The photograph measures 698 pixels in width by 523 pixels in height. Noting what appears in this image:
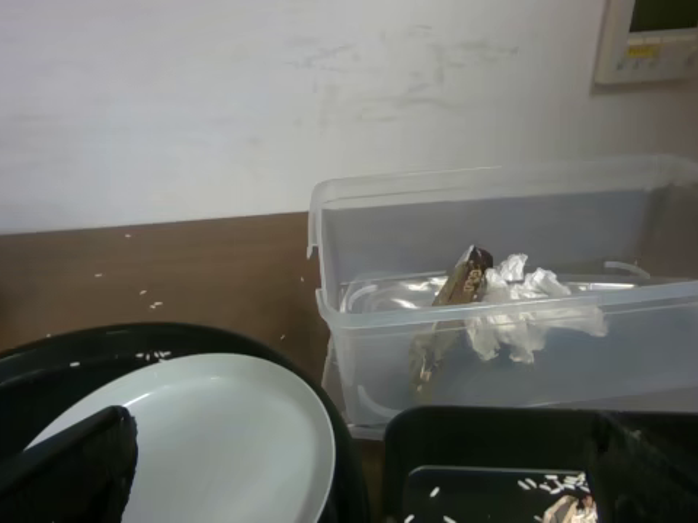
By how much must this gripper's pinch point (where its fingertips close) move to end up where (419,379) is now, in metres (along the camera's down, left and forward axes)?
(0.037, -0.041, 0.189)

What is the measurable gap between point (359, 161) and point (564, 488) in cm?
44.4

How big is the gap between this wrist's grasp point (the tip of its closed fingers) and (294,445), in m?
0.21

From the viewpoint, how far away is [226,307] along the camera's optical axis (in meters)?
0.45

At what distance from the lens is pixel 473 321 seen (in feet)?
0.81

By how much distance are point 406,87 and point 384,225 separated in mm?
236

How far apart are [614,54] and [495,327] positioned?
0.47 m

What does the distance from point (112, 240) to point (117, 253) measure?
0.04 metres

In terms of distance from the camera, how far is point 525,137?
60.3 centimetres

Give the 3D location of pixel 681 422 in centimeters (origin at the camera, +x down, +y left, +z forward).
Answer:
(8.8, -18.2, 25.2)

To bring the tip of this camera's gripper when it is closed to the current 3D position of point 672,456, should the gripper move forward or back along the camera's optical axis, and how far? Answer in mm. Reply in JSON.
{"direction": "back", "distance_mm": 25}

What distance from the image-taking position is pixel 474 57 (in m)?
0.55

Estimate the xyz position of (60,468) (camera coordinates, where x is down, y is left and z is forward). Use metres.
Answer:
(0.032, 0.044, 0.073)

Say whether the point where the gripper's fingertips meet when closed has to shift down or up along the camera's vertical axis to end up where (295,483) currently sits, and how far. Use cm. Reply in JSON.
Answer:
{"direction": "down", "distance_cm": 9.2}

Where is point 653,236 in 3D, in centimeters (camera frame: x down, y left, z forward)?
(-2.4, -28.4, 43.1)

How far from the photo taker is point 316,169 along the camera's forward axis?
60.9 cm

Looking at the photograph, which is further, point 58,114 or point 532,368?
point 58,114

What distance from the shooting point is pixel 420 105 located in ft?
1.89

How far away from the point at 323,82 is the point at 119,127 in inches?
9.85

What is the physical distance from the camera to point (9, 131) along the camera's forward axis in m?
0.56

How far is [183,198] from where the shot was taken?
0.62 meters

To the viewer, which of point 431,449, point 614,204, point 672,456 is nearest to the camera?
point 672,456

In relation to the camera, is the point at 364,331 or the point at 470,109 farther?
the point at 470,109

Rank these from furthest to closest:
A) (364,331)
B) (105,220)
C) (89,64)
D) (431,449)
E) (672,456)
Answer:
(105,220)
(89,64)
(431,449)
(364,331)
(672,456)

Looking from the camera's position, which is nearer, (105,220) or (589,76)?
(589,76)

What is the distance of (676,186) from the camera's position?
0.40m

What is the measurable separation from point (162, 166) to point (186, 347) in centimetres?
30.5
